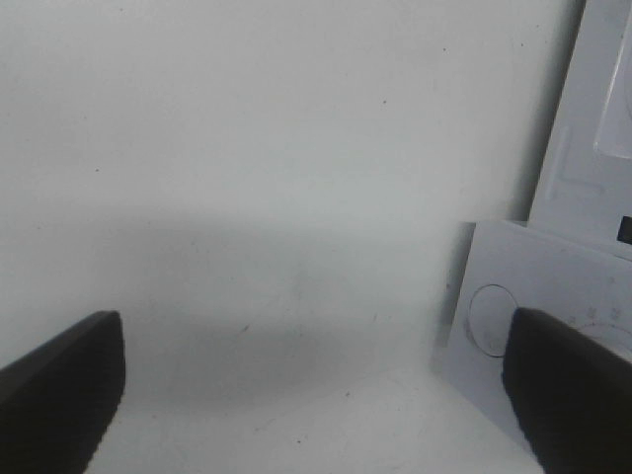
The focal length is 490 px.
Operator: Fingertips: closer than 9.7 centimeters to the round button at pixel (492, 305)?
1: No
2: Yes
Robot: 1
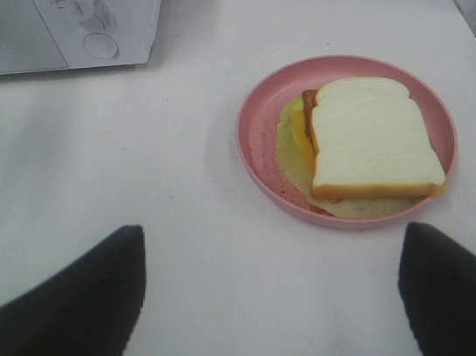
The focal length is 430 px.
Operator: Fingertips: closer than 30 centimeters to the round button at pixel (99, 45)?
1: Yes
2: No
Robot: 2
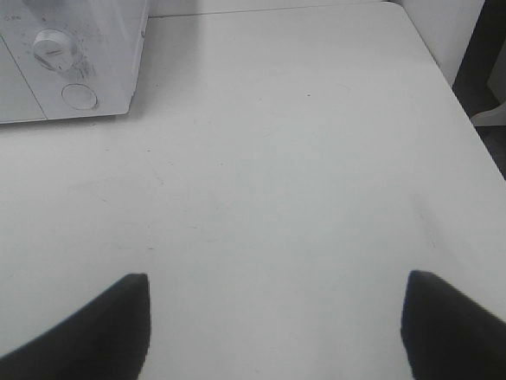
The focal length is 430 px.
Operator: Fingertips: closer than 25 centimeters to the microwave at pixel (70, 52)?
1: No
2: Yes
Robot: 1
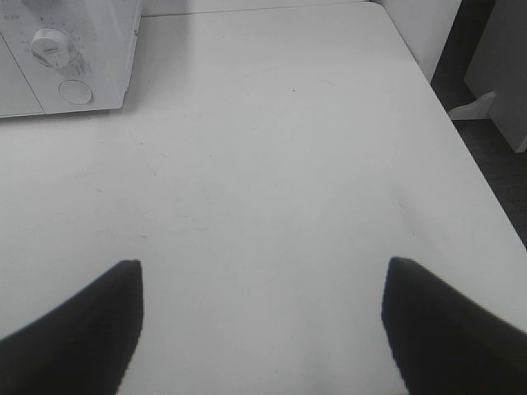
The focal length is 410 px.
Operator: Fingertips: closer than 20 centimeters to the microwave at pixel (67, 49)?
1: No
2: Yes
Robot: 1
